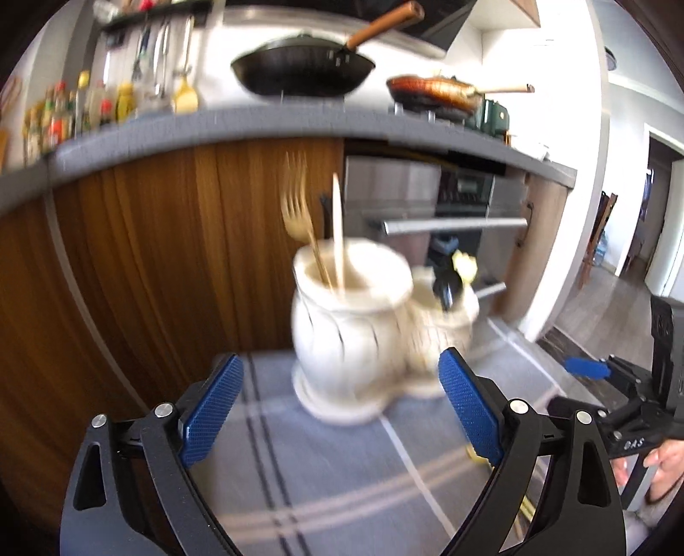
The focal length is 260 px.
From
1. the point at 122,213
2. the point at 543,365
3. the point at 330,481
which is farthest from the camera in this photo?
the point at 543,365

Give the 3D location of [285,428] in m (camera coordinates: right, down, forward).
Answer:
(-0.055, 0.142, 0.226)

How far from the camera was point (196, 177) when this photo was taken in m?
0.291

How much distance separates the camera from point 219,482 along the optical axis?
165 millimetres

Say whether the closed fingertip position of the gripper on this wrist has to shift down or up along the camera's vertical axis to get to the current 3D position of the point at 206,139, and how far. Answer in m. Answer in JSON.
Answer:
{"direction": "up", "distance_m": 0.208}

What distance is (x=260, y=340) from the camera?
472 millimetres

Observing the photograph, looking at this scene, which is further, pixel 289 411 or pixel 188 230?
pixel 188 230

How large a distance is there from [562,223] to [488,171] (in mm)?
558

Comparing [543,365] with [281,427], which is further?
[543,365]

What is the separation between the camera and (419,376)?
0.229m

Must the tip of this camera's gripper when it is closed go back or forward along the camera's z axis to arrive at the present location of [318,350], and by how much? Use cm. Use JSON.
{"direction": "forward", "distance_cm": 5.1}

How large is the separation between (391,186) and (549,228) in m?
0.823

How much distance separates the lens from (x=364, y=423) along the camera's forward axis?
0.777 ft

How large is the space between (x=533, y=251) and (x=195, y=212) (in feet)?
3.394

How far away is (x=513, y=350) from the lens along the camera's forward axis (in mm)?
326

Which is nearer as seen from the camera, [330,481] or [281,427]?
[330,481]

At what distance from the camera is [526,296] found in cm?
96.2

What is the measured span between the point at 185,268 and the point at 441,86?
749mm

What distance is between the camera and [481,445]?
0.215 ft

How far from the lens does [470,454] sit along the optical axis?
0.199 metres

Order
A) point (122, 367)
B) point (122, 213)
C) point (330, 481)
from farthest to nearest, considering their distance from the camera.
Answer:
point (122, 367) → point (122, 213) → point (330, 481)

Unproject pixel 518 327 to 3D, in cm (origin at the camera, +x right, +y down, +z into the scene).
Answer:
(90.3, 23.0, 111.5)

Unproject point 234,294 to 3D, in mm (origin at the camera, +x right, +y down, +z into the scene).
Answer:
(-176, 18, 403)

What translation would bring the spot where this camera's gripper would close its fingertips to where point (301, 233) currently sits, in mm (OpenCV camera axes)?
(-32, -73, 69)

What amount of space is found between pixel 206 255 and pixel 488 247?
668 millimetres

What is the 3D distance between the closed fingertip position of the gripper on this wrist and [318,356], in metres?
0.058

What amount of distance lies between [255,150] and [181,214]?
133 mm
